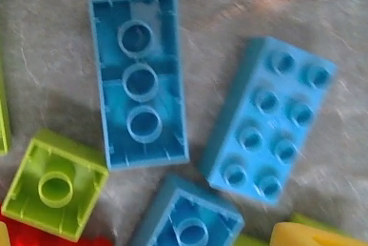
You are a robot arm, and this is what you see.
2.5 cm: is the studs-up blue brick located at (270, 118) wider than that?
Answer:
yes
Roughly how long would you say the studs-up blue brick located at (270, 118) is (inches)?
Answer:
2.5 in
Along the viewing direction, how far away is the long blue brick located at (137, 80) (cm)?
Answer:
14.2 cm
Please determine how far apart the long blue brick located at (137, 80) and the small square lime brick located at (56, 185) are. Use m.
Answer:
0.053 m
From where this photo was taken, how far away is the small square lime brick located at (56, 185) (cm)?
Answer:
14.9 cm
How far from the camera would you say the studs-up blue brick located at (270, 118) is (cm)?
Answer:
15.0 cm
